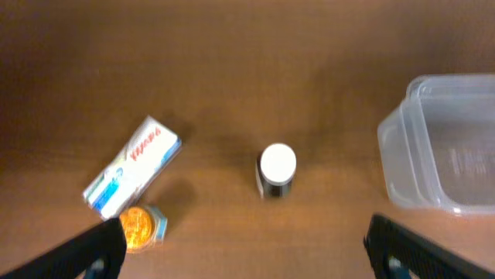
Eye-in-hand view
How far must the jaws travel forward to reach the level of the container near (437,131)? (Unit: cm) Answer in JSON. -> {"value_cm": 23.9}
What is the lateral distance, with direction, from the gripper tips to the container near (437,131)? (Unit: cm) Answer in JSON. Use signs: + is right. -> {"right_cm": 25.6}
